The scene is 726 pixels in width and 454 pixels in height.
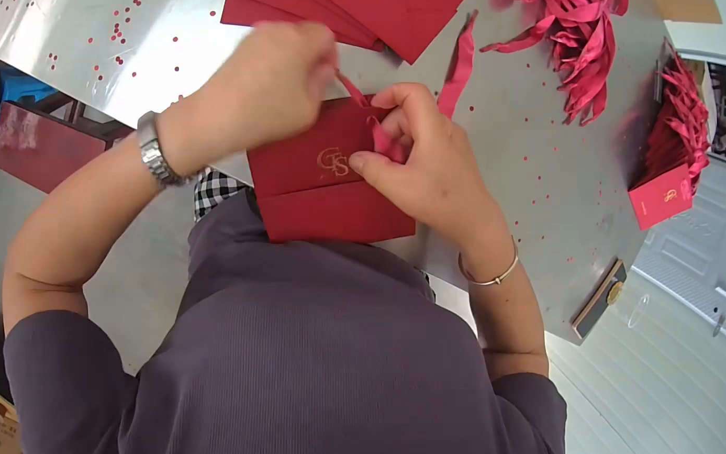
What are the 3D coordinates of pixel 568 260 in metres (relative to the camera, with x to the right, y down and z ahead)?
(0.320, 0.054, 0.422)

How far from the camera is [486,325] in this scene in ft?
0.988

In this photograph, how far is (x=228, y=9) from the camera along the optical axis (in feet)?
0.658

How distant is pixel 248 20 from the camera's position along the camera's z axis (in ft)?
0.686

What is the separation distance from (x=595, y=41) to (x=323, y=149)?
13.70 inches

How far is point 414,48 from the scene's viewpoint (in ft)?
0.783

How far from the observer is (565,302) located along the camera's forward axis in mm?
459

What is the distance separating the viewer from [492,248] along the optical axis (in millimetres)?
238

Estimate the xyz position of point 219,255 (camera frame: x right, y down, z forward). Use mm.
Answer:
(-138, 29, 288)

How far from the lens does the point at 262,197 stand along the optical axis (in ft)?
0.876

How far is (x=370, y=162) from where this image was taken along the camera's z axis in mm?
239

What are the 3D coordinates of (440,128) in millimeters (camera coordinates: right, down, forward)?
(55, -68, 212)

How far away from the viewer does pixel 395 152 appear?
25.1cm
